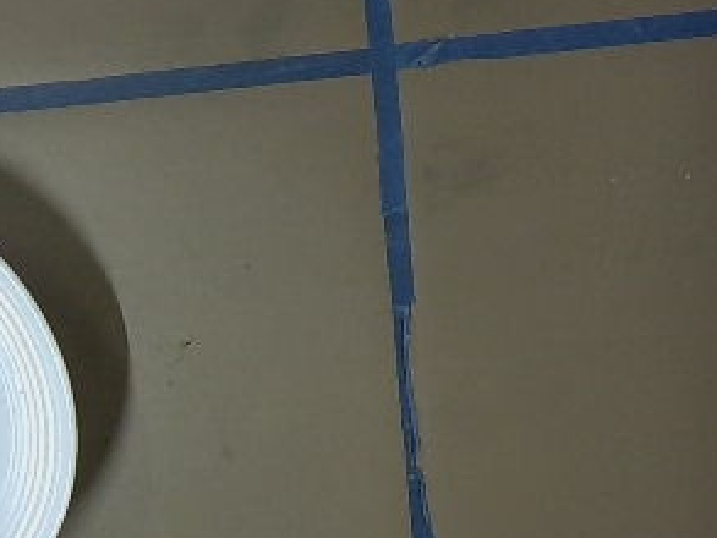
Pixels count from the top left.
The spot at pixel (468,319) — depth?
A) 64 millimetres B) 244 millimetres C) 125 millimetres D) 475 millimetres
D
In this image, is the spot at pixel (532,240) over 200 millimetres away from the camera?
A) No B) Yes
B
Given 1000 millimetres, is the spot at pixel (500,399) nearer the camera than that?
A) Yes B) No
A
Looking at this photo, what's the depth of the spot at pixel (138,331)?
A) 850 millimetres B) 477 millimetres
B
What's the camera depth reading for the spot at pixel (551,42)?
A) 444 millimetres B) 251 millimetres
A
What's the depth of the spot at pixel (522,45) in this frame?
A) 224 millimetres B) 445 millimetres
B
